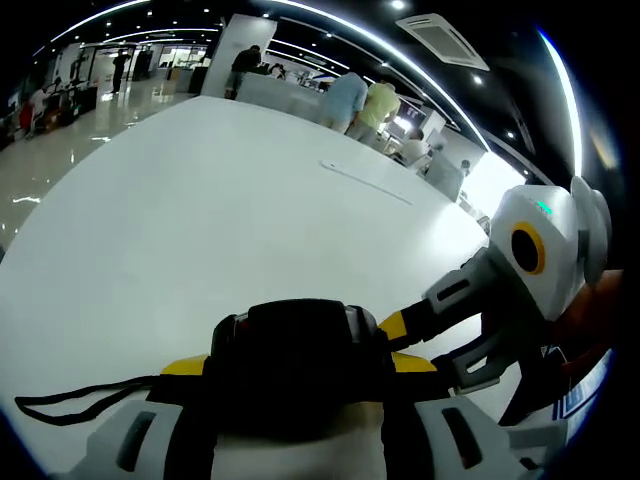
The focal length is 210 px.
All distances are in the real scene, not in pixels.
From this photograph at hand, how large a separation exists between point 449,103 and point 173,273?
222.00 inches

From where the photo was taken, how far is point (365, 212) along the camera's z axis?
333mm

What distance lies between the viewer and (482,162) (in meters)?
3.55

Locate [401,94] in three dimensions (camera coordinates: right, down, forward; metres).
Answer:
(2.400, -4.299, 4.271)

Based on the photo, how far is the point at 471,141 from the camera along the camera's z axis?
3.71 metres

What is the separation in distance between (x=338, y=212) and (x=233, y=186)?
14.6cm

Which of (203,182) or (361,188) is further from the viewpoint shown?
(361,188)

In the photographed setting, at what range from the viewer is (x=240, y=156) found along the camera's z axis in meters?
0.31

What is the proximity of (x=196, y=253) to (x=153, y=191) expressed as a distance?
0.362 ft

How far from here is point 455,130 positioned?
3990 mm

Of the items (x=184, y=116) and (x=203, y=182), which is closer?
(x=203, y=182)

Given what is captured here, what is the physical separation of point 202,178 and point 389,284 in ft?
0.86

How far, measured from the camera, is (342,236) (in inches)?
10.11

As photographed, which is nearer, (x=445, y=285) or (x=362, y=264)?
(x=445, y=285)

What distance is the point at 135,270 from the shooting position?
126 mm

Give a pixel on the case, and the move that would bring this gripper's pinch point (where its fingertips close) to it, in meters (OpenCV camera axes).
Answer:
[300,341], offset (-0.008, -0.028, -0.048)

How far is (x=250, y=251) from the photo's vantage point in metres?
0.19

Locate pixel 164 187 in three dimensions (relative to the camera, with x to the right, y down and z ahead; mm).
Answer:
(-174, -75, 195)
